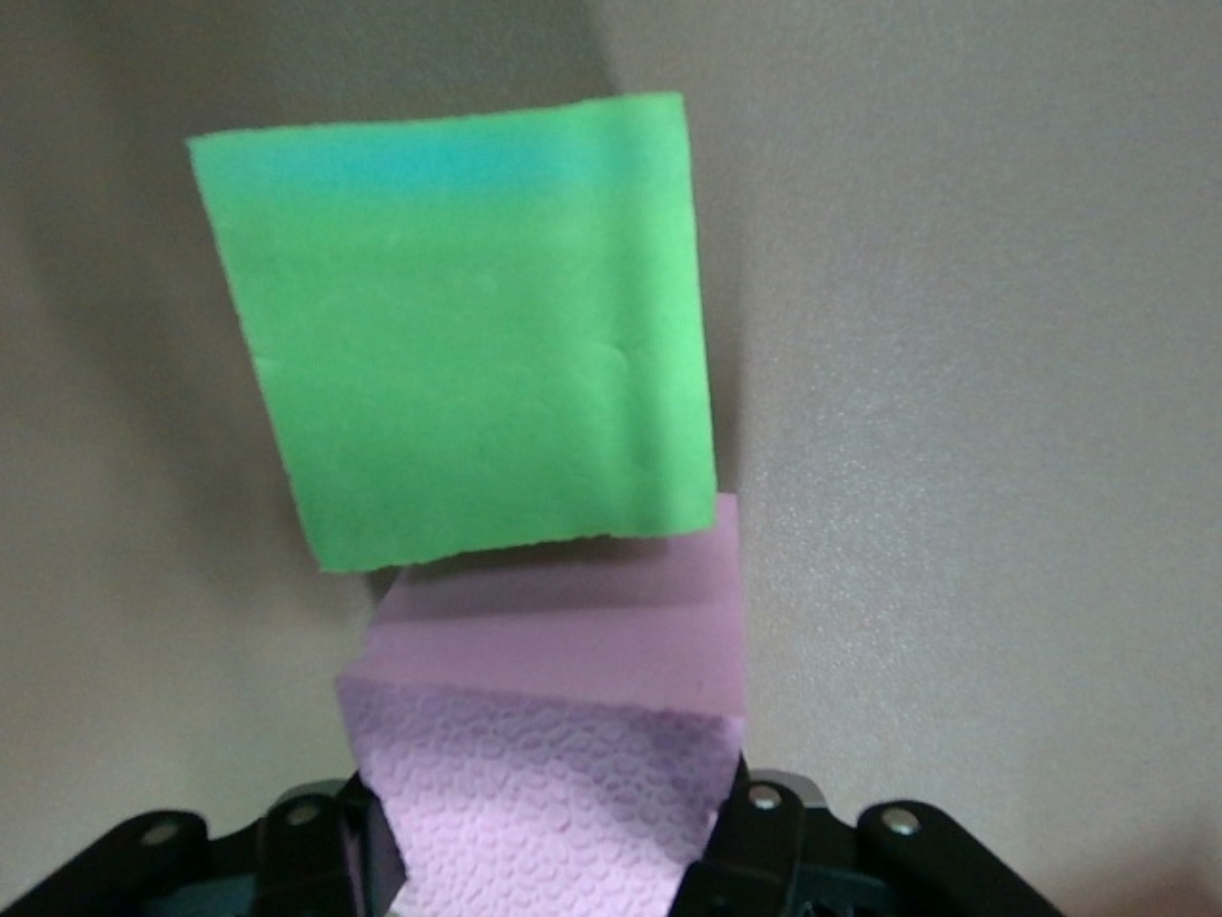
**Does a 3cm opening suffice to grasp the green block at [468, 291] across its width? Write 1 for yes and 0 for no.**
0

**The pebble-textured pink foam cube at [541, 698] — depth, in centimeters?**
10.7

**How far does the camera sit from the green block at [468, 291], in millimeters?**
95

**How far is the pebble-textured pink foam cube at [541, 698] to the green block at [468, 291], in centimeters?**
5.8

